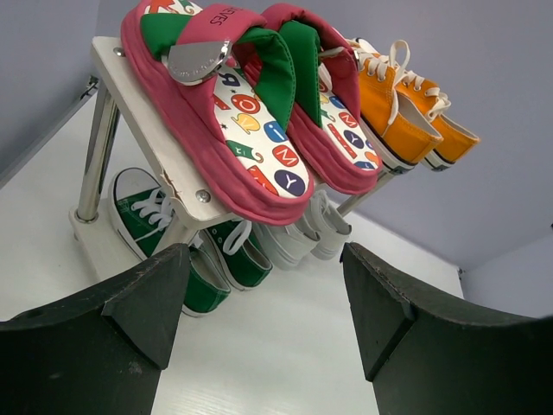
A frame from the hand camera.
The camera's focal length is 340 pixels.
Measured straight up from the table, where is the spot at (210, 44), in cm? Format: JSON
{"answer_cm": 41.3}
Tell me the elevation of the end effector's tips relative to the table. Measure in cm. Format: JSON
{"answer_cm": 42.3}
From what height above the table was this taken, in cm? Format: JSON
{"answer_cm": 53.8}
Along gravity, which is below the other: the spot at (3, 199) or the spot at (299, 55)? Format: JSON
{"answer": "spot at (3, 199)"}
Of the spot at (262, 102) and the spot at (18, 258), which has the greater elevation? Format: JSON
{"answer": "spot at (262, 102)"}
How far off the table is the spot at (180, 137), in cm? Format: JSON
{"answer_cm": 35.1}
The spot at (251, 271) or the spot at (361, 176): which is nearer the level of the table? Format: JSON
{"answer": "spot at (251, 271)"}
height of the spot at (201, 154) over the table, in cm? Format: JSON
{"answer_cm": 35.9}
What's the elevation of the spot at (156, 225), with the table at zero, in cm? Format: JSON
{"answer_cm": 11.7}
